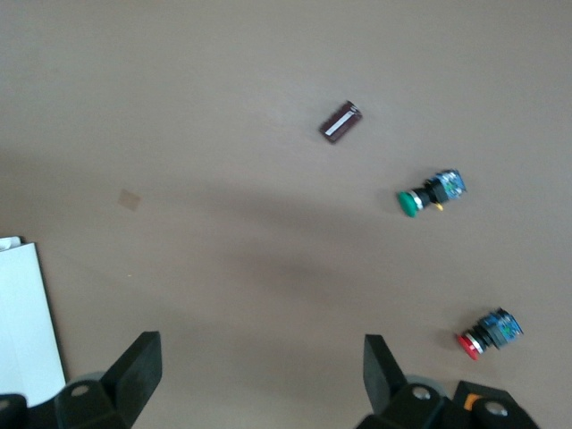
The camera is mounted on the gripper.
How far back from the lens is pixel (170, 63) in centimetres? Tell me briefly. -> The camera is 46.3 centimeters from pixel (170, 63).
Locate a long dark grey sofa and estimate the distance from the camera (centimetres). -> I can't spot any long dark grey sofa.
